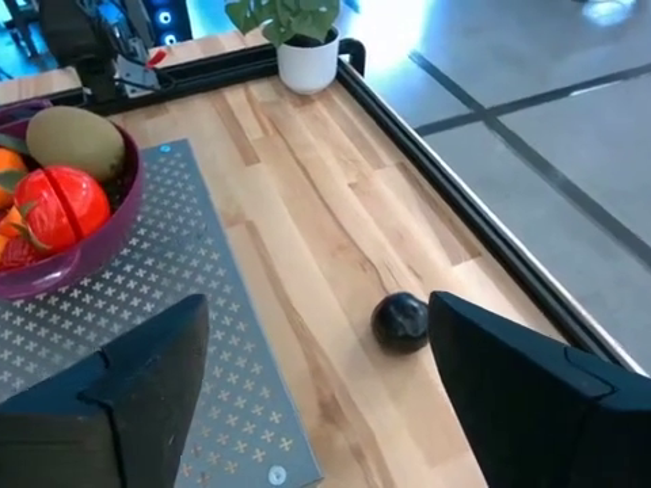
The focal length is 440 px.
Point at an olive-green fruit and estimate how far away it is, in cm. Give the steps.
Location: (73, 137)
Edge pixels: (27, 128), (124, 154)
Span in the image = √((124 - 27)² + (154 - 128)²) = 100 px
Physical span ≈ 7.2 cm
Depth = focal length × physical span / span in the image = 440 × 7.2 / 100 = 31.7 cm
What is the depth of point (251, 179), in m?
0.587
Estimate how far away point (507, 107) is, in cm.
208.2
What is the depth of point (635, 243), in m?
1.563
